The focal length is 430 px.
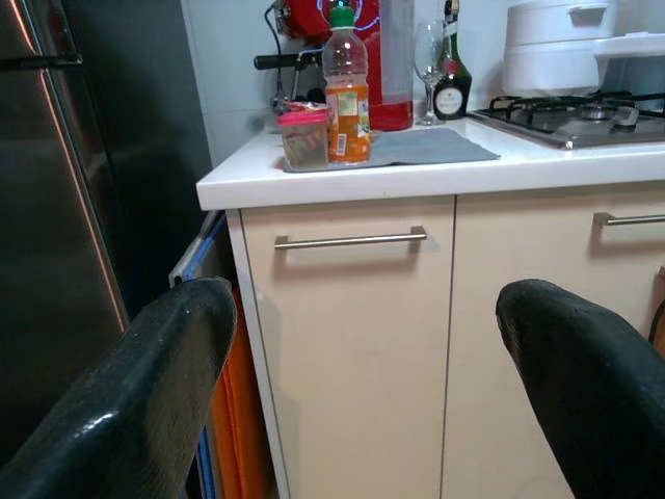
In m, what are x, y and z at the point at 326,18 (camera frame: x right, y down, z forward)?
(-0.017, -0.430, 0.779)

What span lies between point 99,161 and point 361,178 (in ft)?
1.10

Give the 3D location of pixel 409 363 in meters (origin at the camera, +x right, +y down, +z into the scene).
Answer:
(0.117, 0.176, 0.673)

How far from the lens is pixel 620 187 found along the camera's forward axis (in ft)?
1.81

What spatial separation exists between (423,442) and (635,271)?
0.44 m

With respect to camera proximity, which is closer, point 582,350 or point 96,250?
point 582,350

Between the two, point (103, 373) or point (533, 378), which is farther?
point (533, 378)

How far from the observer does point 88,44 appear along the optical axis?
1.769 feet

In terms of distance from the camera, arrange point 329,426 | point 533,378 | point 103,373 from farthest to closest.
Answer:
1. point 329,426
2. point 533,378
3. point 103,373

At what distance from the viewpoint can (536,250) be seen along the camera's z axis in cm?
59.0

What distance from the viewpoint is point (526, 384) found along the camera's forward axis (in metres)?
0.09

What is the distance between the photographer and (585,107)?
0.73 metres

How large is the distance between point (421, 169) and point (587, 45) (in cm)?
49.2

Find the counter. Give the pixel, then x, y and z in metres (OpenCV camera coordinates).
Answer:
(417, 179), at (0.103, -0.092, 0.539)

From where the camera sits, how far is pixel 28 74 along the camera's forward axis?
0.47m

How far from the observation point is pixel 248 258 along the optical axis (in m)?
0.59

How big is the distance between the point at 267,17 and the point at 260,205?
2.044 ft

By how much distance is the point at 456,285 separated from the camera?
0.61 m
